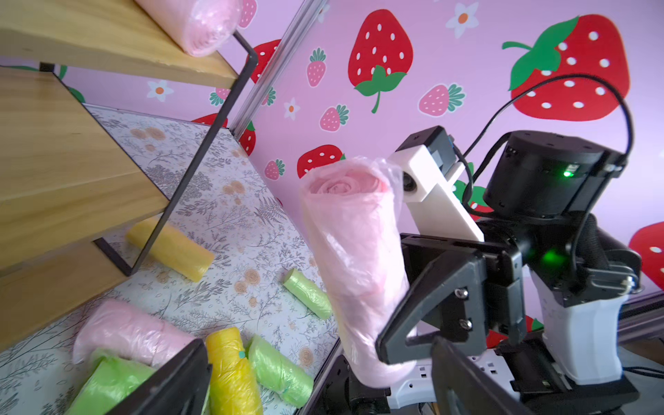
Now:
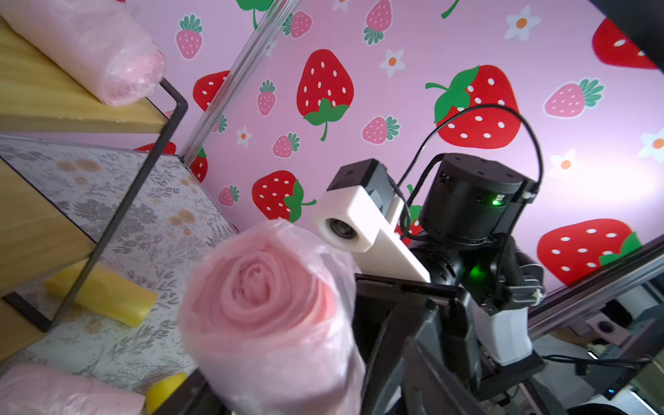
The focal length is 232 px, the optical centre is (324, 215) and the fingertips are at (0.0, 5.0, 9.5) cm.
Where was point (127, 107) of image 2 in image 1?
[204, 59]
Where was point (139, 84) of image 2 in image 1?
[218, 32]
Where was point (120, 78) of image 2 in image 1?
[202, 24]
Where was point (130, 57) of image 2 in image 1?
[211, 0]
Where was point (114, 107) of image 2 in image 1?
[194, 57]
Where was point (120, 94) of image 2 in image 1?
[200, 42]
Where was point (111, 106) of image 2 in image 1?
[192, 56]
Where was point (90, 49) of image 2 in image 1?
out of view
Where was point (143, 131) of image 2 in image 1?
[216, 85]
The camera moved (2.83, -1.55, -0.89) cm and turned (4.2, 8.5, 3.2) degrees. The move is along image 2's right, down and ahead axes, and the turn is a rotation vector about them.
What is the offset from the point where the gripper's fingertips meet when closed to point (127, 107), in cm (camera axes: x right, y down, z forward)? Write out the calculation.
In image 1: (204, 59)
Lens distortion: small, but non-square pixels can throw off triangulation
Depth by eye ≈ 18.4 cm
Right of the camera ≈ -15.6 cm
Down from the camera ≈ -8.1 cm
From the fingertips = (right, down, depth) - fingertips = (-15.6, -8.1, 18.4) - (0.0, 5.0, 9.5) = (-15.6, -13.1, 8.9) cm
Would closing now pinch that exact spot? no
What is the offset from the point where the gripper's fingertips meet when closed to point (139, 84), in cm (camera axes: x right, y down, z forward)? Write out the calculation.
In image 1: (218, 32)
Lens distortion: small, but non-square pixels can throw off triangulation
Depth by eye ≈ 16.6 cm
Right of the camera ≈ -13.2 cm
Down from the camera ≈ -8.8 cm
From the fingertips = (right, down, depth) - fingertips = (-13.2, -8.8, 16.6) - (0.0, 5.0, 9.5) = (-13.2, -13.8, 7.1) cm
Would closing now pinch that exact spot? no
